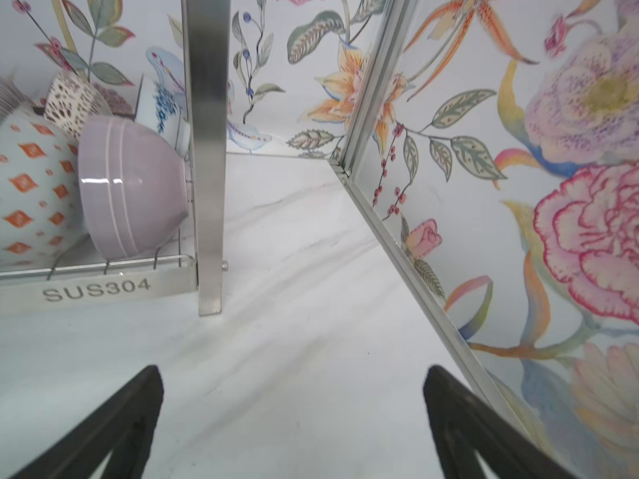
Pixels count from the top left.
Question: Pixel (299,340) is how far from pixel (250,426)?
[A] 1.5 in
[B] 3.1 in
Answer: [B]

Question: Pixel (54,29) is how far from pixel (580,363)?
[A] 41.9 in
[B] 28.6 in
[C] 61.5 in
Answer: [B]

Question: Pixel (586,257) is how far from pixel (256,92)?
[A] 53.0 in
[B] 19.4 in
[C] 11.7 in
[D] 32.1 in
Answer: [B]

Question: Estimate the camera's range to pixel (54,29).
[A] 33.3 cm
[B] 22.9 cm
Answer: [A]

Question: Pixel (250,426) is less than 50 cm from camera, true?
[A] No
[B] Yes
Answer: [B]

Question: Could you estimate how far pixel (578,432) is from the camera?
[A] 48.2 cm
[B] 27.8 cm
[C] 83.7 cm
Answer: [B]

